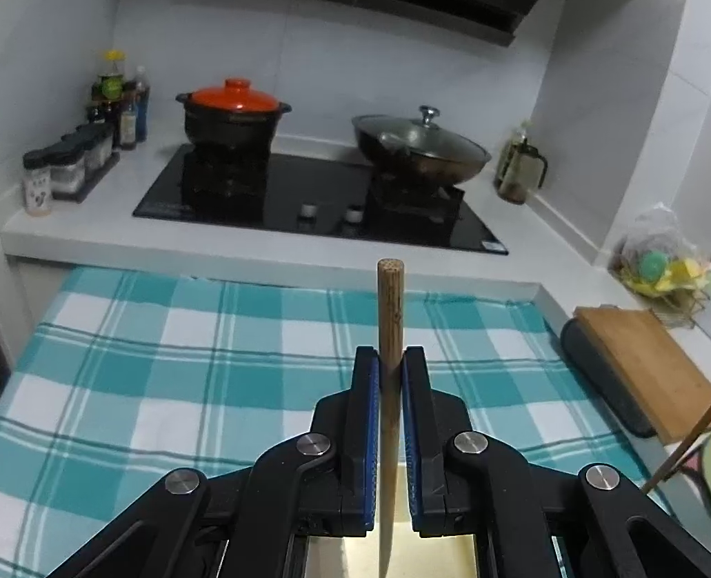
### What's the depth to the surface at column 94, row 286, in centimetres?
59.1 centimetres.

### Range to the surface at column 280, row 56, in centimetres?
98.6 centimetres.

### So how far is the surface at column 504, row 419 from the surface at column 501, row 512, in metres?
0.542 metres.

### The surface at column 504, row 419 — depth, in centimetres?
55.1 centimetres.

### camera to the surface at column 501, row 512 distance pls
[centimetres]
6.2 centimetres.

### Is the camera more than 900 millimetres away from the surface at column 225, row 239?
No.

